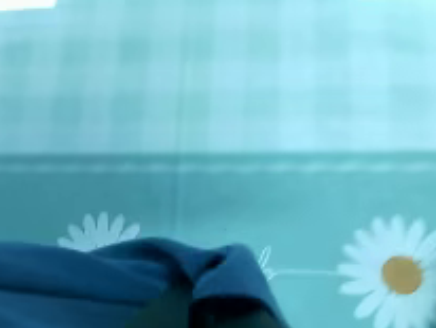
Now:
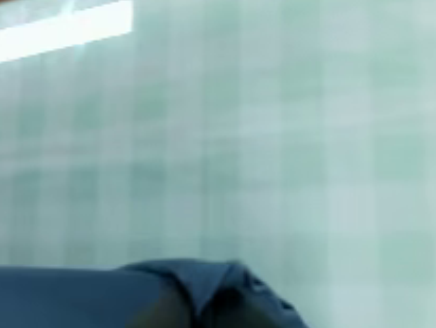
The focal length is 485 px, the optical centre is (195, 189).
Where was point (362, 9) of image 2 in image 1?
out of view
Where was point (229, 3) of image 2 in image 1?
out of view
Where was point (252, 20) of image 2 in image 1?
out of view
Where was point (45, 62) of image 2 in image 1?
out of view
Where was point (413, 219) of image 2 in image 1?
[338, 64]
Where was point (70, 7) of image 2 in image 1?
out of view
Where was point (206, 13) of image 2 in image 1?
out of view
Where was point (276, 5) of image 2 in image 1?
out of view
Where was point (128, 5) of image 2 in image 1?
out of view
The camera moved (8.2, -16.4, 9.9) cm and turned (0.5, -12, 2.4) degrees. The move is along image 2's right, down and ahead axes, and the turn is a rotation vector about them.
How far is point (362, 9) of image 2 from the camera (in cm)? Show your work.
Same point in image 1: out of view, so can't triangulate
Depth ≈ 43.4 cm
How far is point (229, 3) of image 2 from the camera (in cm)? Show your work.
Same point in image 1: out of view, so can't triangulate
Depth ≈ 48.9 cm
